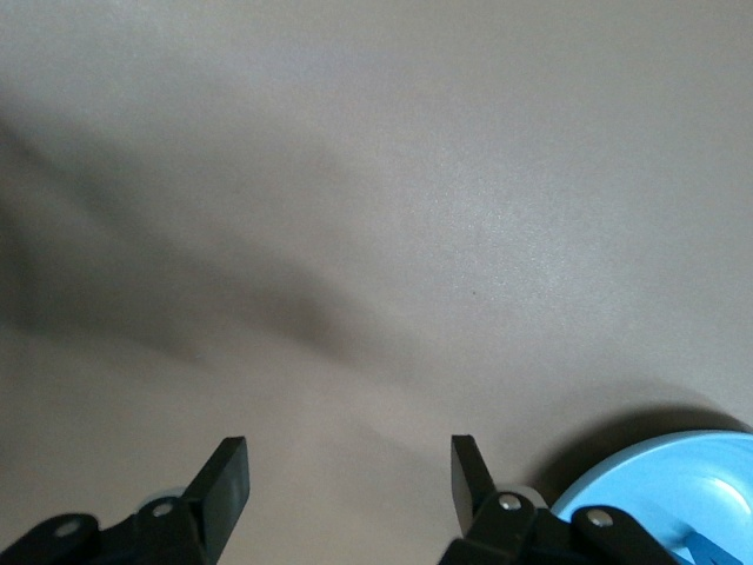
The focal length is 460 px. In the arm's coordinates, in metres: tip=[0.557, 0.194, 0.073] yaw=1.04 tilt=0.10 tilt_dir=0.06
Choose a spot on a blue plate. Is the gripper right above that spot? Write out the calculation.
Blue plate: at (684, 483)
Spot straight below the gripper: (349, 369)
Gap right in the image ≈ 0.189 m
Gap up in the image ≈ -0.072 m
Image right, in the arm's axes = (cos(yaw), sin(yaw)) = (cos(1.04), sin(1.04)) = (0.506, 0.862)
Image up, in the arm's axes = (-sin(yaw), cos(yaw)) = (-0.862, 0.506)
Move = gap right * image right + gap up * image up = 0.189 * (0.506, 0.862) + (-0.072) * (-0.862, 0.506) = (0.158, 0.126) m
Goal = tip + move = (0.557, 0.194) + (0.158, 0.126) = (0.715, 0.320) m
Distance to move = sqrt(0.158^2 + 0.126^2) = 0.202 m
Lined up (within 0.02 m)? 0.202 >= 0.02, so no
